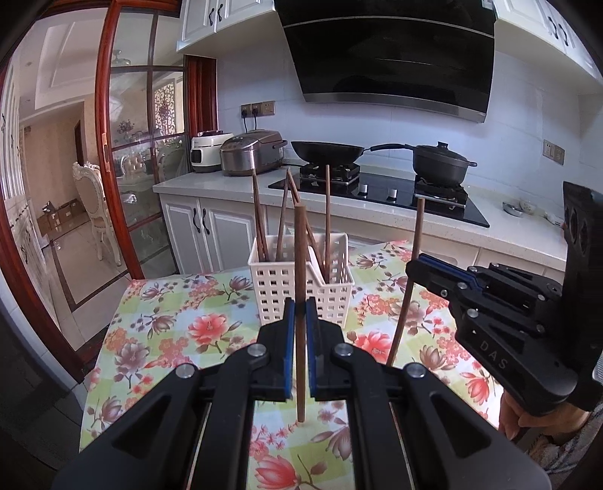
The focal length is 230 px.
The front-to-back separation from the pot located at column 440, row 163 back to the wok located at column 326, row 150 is 15.2 cm.
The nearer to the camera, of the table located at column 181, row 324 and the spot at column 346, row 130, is the table located at column 181, row 324.
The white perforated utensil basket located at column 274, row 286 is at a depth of 32.5 cm.
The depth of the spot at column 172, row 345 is 34.1 cm.
